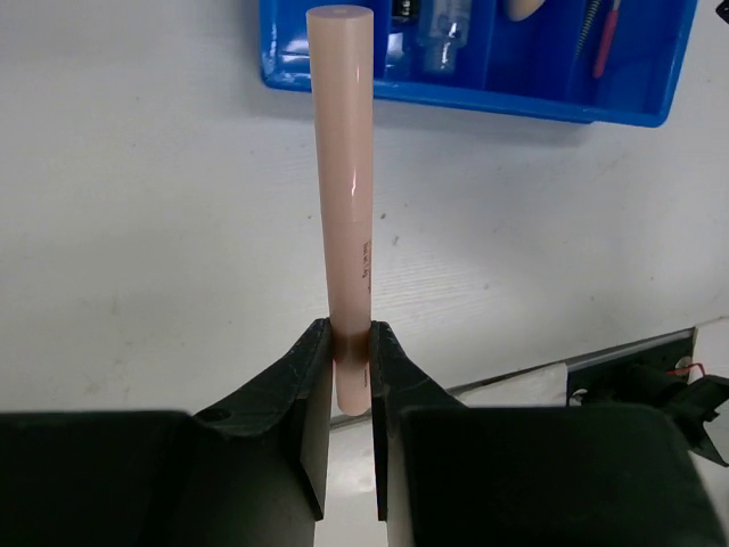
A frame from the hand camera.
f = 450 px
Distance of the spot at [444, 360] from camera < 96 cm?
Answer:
Yes
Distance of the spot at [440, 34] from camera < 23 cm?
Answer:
No
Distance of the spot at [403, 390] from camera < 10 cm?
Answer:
Yes
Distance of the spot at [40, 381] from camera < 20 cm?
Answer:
No
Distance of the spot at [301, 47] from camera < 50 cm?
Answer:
Yes
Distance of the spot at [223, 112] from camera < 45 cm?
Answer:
Yes
